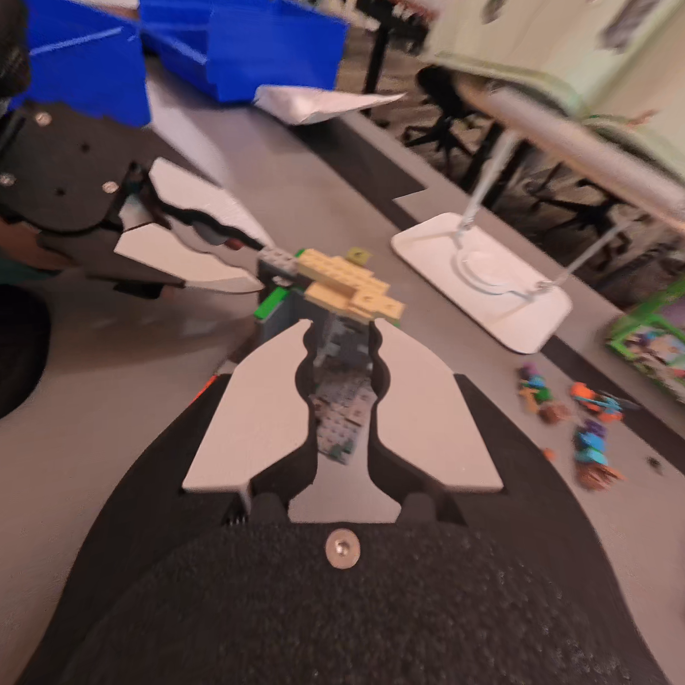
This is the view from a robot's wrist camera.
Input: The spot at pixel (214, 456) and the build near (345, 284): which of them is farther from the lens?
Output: The build near (345, 284)
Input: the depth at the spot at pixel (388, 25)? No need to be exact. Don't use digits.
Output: One thousand five hundred ninety-seven millimetres
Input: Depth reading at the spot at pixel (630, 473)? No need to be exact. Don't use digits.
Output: Two hundred seventy-nine millimetres
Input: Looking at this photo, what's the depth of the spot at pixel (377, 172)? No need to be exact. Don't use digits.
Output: Four hundred ninety-seven millimetres
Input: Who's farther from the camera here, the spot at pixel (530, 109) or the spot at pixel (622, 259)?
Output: The spot at pixel (622, 259)
